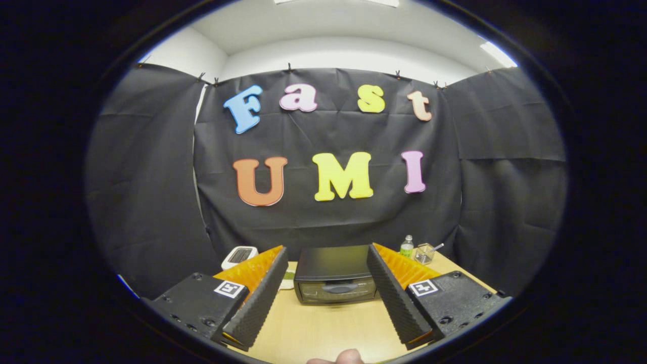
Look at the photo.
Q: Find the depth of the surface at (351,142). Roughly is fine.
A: It's 91 centimeters away.
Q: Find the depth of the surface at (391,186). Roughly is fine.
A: It's 93 centimeters away.
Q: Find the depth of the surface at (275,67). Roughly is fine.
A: It's 81 centimeters away.
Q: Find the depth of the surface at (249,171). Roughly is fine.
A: It's 84 centimeters away.
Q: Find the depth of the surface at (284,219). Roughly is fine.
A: It's 88 centimeters away.
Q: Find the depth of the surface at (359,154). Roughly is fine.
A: It's 92 centimeters away.
